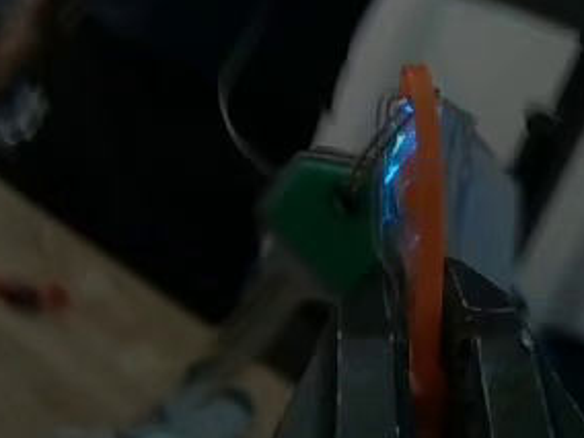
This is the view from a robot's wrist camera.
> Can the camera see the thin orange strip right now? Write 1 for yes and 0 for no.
1
